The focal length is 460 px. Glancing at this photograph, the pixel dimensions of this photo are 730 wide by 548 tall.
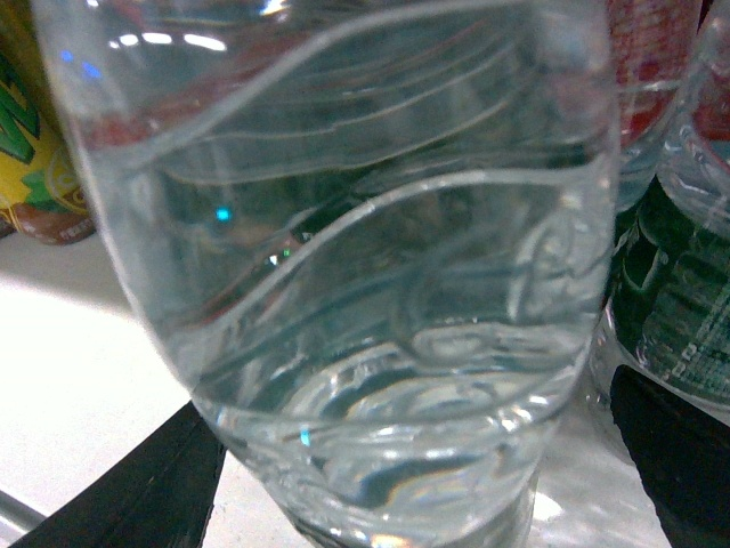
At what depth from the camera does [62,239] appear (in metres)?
0.33

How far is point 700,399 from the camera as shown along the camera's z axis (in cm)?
12.3

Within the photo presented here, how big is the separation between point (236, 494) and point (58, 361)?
0.15 m

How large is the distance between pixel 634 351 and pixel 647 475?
58mm

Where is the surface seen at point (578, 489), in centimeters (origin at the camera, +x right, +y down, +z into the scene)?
(7.7, 7.7, 17.1)

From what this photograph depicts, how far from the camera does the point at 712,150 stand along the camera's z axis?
10.0 centimetres

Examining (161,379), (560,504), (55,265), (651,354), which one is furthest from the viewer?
(55,265)

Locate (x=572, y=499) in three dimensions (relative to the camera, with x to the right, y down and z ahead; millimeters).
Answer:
(73, 80, 169)

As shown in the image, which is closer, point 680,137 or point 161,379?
point 680,137

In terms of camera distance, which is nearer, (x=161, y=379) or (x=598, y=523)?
(x=598, y=523)

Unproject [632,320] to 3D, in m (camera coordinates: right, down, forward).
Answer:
(0.075, 0.011, 0.133)

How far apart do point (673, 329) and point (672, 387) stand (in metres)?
0.02

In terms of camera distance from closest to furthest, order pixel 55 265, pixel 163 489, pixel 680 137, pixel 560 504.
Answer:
pixel 163 489
pixel 680 137
pixel 560 504
pixel 55 265

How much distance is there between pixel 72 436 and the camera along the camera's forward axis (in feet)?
0.74

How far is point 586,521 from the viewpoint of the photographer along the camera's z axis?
0.16 meters

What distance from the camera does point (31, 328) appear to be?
0.925ft

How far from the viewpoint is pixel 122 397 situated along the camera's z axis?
0.24 m

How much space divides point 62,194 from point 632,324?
0.35 m

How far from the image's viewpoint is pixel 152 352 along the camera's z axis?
9.91 inches

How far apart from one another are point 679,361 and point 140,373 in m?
0.24

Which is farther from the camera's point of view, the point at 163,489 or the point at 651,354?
the point at 651,354

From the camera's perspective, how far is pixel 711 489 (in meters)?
0.07

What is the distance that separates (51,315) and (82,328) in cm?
3.1
